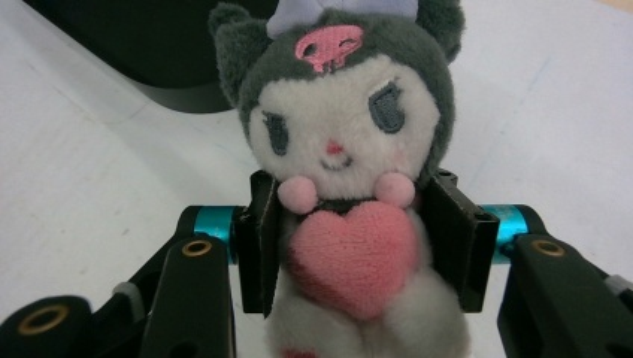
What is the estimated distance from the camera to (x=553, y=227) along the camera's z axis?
0.16 m

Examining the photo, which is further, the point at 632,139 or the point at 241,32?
the point at 632,139

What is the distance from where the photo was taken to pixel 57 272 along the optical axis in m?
0.19

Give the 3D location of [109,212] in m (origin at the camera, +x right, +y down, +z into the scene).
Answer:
(-0.128, 0.021, 0.200)

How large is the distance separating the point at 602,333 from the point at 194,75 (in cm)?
23.6

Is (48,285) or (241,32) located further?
(48,285)

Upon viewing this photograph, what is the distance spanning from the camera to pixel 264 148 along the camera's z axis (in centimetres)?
7.4

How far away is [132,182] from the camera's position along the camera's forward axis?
0.20m

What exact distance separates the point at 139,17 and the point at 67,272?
190mm

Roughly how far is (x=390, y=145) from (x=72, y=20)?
0.31m

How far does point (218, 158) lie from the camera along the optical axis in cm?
20.0

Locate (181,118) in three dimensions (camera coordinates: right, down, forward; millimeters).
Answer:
(-89, -40, 214)

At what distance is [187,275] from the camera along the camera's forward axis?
0.199 feet

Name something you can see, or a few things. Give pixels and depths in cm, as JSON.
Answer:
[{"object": "small grey-and-white plush toy", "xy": [344, 126], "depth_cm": 6.7}]

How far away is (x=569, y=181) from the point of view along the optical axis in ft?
0.54

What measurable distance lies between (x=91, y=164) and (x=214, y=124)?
87mm

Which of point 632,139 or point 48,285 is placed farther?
point 48,285

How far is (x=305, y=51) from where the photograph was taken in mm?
73
